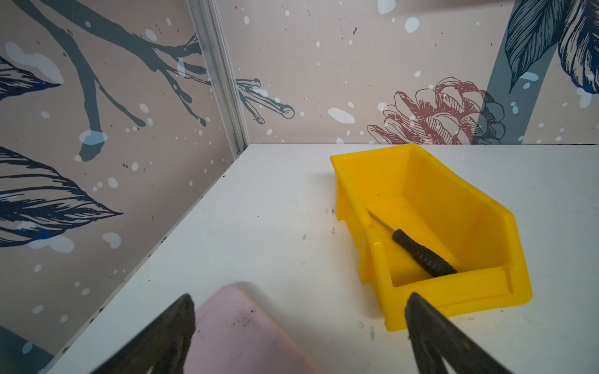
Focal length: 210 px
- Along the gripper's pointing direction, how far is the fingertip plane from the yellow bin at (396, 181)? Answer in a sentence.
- For the fingertips to be even with the yellow bin at (396, 181), the arm must advance 0.208 meters.
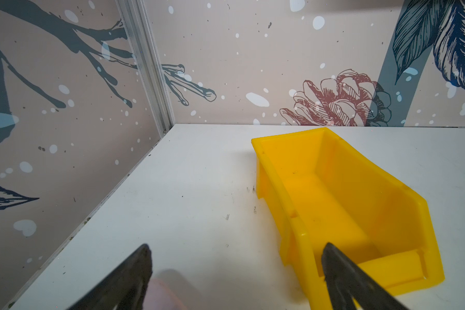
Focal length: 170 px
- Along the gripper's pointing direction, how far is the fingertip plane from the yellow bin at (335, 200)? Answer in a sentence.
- For the fingertips to be even with the yellow bin at (335, 200), the arm must advance 0.129 meters.
